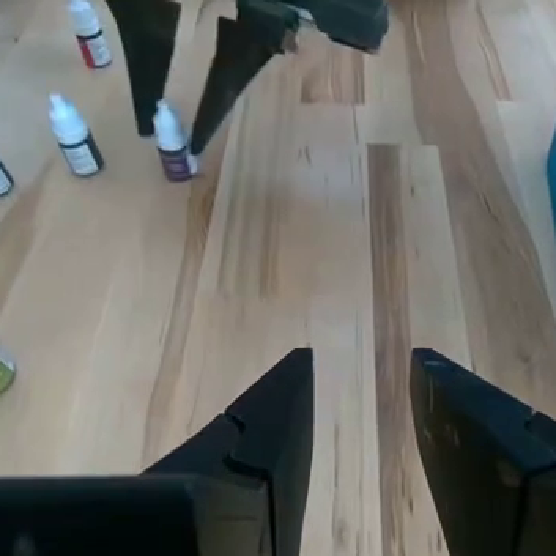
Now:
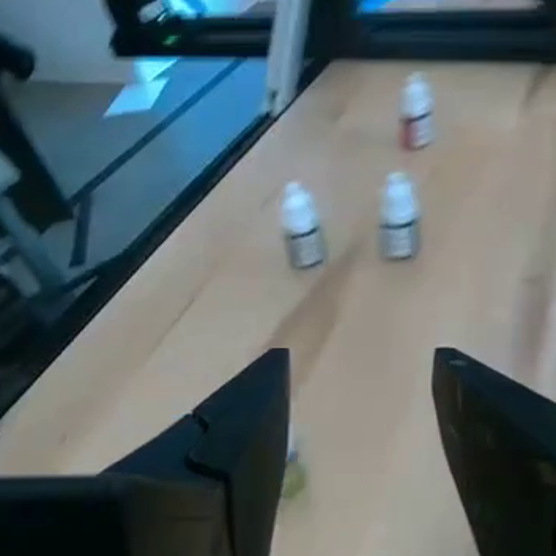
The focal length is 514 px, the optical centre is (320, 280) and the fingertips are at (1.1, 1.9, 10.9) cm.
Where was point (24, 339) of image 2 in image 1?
out of view
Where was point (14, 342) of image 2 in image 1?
out of view
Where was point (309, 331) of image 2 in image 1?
[6, 255]
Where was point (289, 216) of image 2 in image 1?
out of view
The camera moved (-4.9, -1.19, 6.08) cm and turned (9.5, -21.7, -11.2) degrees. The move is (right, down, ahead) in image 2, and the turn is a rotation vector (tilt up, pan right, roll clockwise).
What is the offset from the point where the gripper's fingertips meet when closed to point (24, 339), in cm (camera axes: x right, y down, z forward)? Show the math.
Match in image 1: out of view, so can't triangulate
Depth by eye ≈ 26.5 cm
Right of the camera ≈ -15.4 cm
Down from the camera ≈ 3.1 cm
Offset = (right, down, depth) − fingertips = (-15.4, 3.1, 26.5) − (1.1, 1.9, 10.9) = (-16.5, 1.2, 15.6) cm
Between the fingers? no
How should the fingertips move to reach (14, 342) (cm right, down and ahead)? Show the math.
Match in image 1: out of view, so can't triangulate
Depth by eye ≈ 26.0 cm
Right of the camera = (x − centre x) × depth / focal length = (14 − 320) × 26.0 / 514 = -15.5 cm
Down from the camera = (y − centre y) × depth / focal length = (342 − 280) × 26.0 / 514 = 3.1 cm
Offset = (right, down, depth) − fingertips = (-15.5, 3.1, 26.0) − (1.1, 1.9, 10.9) = (-16.6, 1.2, 15.1) cm
Between the fingers? no
